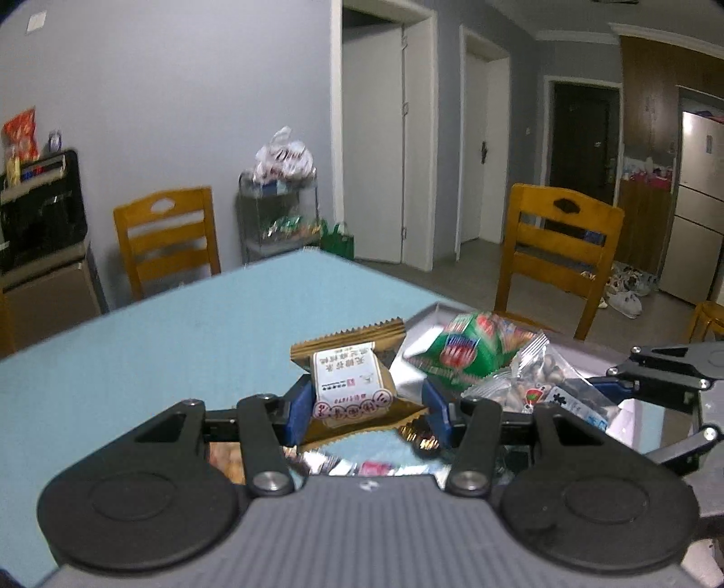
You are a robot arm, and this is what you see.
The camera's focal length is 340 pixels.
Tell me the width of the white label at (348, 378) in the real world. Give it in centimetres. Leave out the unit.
2.9
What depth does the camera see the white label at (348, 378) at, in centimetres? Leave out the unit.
14.3
